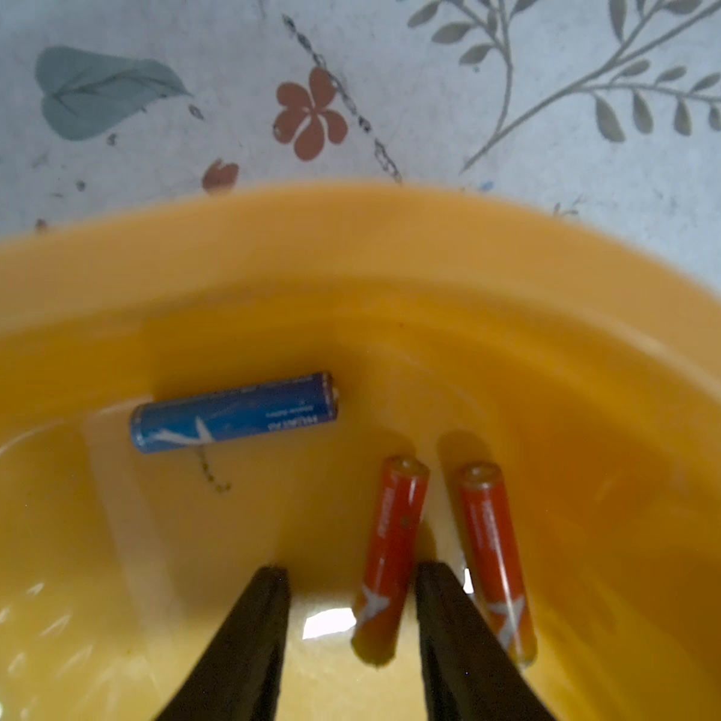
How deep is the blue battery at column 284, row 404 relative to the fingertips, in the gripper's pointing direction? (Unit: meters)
0.006

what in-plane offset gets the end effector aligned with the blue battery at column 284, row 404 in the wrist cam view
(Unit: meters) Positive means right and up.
[-0.016, +0.043]

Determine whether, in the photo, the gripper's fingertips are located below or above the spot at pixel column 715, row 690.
above

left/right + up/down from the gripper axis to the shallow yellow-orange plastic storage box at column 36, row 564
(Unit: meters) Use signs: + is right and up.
[-0.074, +0.008]

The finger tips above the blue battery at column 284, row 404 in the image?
no

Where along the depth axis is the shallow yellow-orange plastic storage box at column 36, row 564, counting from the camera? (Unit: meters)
0.091

